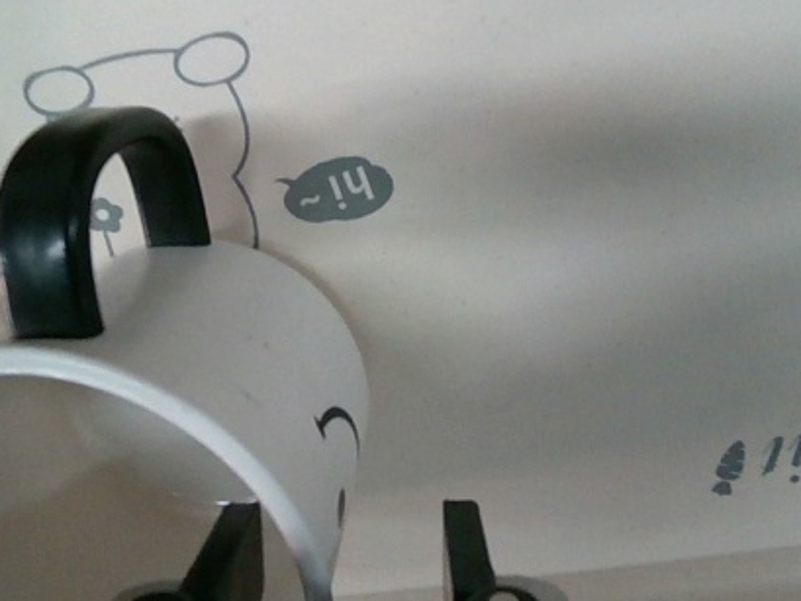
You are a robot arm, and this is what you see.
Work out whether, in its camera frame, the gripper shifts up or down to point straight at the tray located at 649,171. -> up
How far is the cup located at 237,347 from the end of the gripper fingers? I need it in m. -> 0.054
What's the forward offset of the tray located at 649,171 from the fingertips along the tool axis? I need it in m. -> 0.031
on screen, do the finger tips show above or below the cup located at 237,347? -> below
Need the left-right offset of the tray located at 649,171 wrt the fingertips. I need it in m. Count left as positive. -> -0.072
